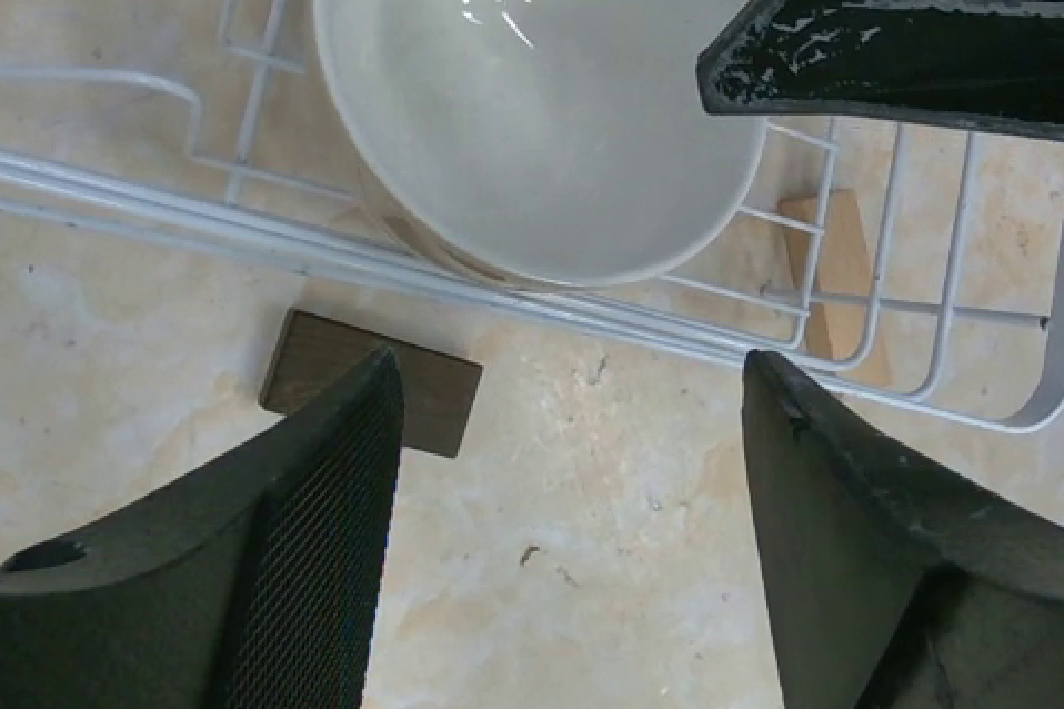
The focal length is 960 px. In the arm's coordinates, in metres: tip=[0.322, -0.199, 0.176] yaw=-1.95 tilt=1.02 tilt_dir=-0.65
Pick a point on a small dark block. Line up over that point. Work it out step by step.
Small dark block: at (325, 345)
Where the gripper would land: (366, 356)
Error right in the picture ~ -0.015 m
Error up in the picture ~ 0.003 m
Picture right, in the arm's axes = (cos(yaw), sin(yaw)) = (cos(-1.95), sin(-1.95)) = (-0.370, -0.929)
Picture up, in the arm's axes = (-sin(yaw), cos(yaw)) = (0.929, -0.370)
Move = error right * picture right + error up * picture up = -0.015 * (-0.370, -0.929) + 0.003 * (0.929, -0.370) = (0.008, 0.013) m
Goal = tip + move = (0.322, -0.199) + (0.008, 0.013) = (0.330, -0.186) m
Distance to move = sqrt(0.008**2 + 0.013**2) = 0.015 m
Lined up before the move (within 0.02 m)? 0.015 < 0.02, so yes
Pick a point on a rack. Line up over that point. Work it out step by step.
Rack: at (207, 145)
Where the gripper would land: (366, 356)
Error right in the picture ~ -0.049 m
Error up in the picture ~ 0.060 m
Picture right, in the arm's axes = (cos(yaw), sin(yaw)) = (cos(-1.95), sin(-1.95)) = (-0.370, -0.929)
Picture up, in the arm's axes = (-sin(yaw), cos(yaw)) = (0.929, -0.370)
Move = error right * picture right + error up * picture up = -0.049 * (-0.370, -0.929) + 0.060 * (0.929, -0.370) = (0.074, 0.023) m
Goal = tip + move = (0.322, -0.199) + (0.074, 0.023) = (0.396, -0.176) m
Distance to move = sqrt(0.074**2 + 0.023**2) = 0.077 m
Lined up before the move (within 0.02 m)? 0.077 >= 0.02, so no
